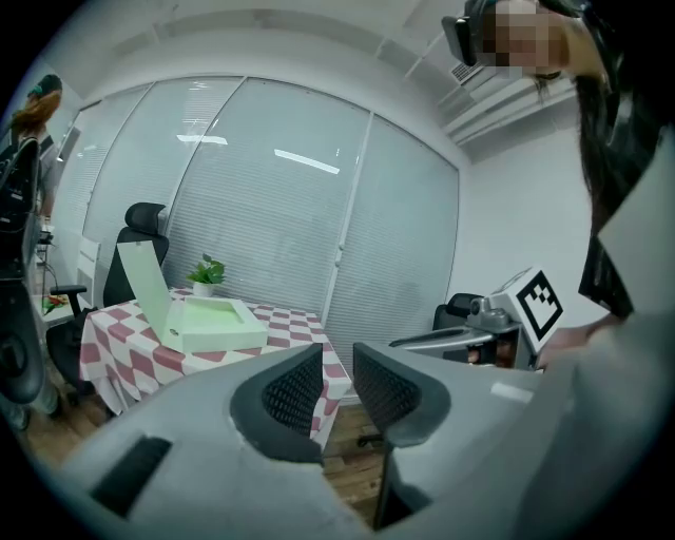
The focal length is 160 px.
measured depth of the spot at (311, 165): 913 mm.
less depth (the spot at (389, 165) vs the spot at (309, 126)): The spot at (309, 126).
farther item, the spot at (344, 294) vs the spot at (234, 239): The spot at (344, 294).
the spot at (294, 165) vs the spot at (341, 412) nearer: The spot at (294, 165).
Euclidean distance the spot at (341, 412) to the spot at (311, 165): 1847 mm.
